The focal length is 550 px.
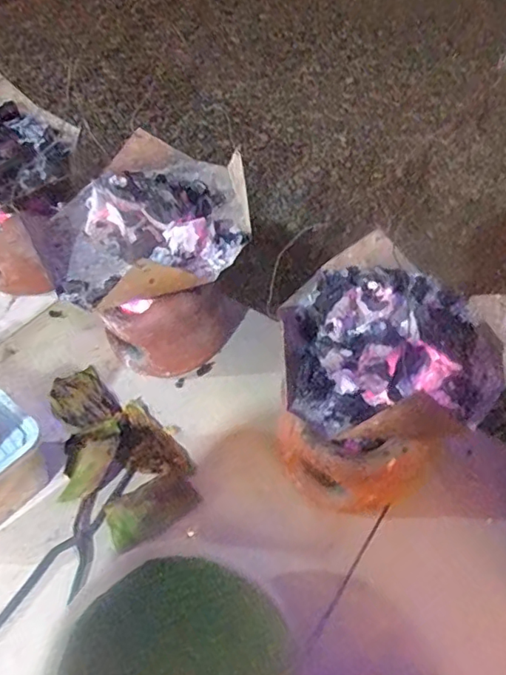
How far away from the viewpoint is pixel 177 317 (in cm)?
73.2

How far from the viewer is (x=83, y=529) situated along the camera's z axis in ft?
2.167

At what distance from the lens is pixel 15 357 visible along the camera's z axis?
0.828 metres

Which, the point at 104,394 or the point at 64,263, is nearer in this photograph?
the point at 64,263

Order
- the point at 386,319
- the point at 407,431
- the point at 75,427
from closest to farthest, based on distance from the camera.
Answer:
the point at 407,431 → the point at 386,319 → the point at 75,427

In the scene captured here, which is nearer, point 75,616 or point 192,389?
point 75,616

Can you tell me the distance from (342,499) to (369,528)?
0.046 meters

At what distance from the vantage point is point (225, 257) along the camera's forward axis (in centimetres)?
65.8

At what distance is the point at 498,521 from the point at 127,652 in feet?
1.496

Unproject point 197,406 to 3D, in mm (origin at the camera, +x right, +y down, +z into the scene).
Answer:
(-81, 100, 800)

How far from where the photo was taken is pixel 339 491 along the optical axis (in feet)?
2.238

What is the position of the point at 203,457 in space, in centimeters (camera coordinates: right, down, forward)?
(-6.7, 16.0, 74.3)

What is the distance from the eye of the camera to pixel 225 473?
731 mm

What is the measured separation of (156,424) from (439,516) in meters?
0.384

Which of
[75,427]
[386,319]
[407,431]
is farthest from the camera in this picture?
[75,427]

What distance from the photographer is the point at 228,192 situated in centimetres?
74.2

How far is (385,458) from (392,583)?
167mm

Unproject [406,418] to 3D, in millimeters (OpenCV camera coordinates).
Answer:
(136, 71, 486)

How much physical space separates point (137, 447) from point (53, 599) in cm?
19.9

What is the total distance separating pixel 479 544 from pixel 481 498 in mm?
69

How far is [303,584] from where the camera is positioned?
0.637 metres

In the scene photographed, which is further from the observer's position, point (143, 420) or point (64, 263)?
point (143, 420)

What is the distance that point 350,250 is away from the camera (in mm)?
628
